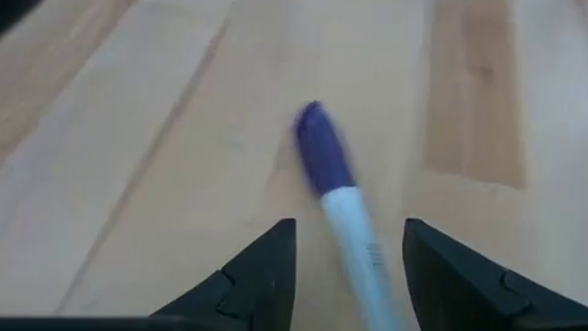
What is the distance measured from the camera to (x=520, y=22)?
19.4 cm

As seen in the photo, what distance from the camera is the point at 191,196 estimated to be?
0.445 ft

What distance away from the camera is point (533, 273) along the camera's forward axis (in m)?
0.12

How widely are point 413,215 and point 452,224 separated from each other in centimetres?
1.3

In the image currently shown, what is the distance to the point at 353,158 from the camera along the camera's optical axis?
0.15 m

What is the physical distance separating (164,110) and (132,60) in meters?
0.03

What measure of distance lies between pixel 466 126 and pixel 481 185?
2.7 centimetres

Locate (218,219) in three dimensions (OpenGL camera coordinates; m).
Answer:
(-0.024, -0.018, -0.131)

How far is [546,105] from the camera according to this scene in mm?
163

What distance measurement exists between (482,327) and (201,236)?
8.8 cm

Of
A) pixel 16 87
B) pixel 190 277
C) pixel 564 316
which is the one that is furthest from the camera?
pixel 16 87

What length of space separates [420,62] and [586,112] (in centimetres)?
7.3

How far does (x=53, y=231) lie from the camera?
12.8cm

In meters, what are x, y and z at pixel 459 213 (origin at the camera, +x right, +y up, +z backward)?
(0.057, -0.016, -0.133)

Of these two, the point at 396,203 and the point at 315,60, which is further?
the point at 315,60

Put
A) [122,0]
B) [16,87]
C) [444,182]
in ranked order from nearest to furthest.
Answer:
1. [444,182]
2. [16,87]
3. [122,0]

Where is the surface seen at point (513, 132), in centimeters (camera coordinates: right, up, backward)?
(8.8, 1.3, -15.4)

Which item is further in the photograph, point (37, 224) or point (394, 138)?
point (394, 138)

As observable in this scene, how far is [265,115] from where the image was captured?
15.6cm

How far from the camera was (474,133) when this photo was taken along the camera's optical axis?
0.15 m

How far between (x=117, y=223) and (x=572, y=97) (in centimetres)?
18.8

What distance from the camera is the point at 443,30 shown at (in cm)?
18.9
